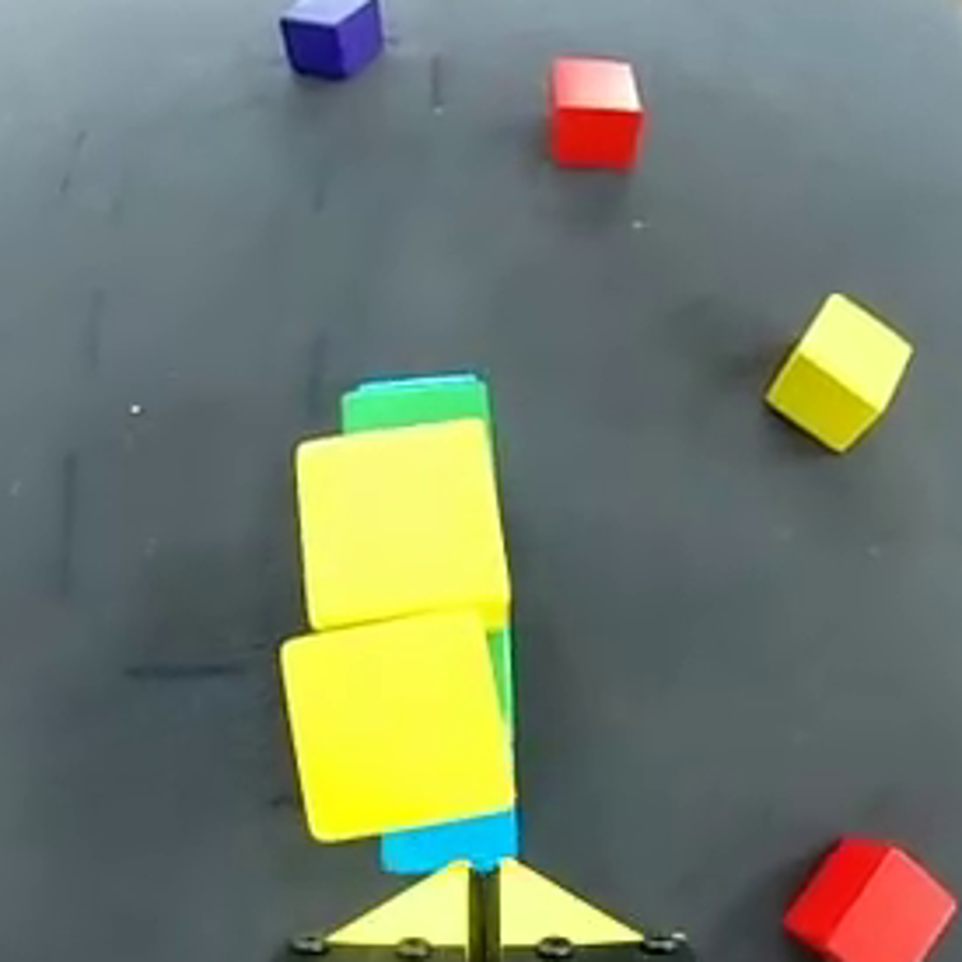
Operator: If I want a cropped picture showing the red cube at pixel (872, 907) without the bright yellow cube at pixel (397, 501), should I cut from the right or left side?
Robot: Left
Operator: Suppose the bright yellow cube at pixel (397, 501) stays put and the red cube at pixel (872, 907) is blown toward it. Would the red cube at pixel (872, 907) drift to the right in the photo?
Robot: No
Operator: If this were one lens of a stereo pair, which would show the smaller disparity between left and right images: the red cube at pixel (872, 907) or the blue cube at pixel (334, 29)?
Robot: The blue cube
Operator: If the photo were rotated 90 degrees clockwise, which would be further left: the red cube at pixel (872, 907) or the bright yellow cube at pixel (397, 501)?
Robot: The red cube
